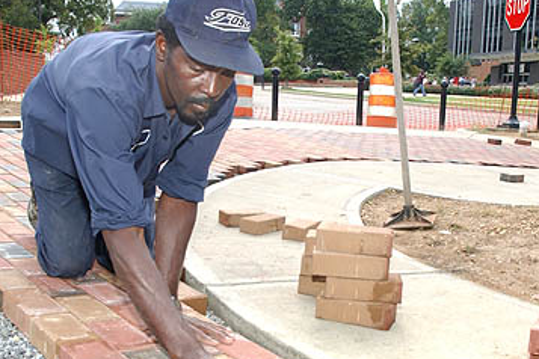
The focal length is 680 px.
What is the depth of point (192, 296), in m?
2.898
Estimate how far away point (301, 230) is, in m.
4.090
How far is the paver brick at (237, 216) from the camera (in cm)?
435.9
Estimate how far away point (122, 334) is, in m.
2.488
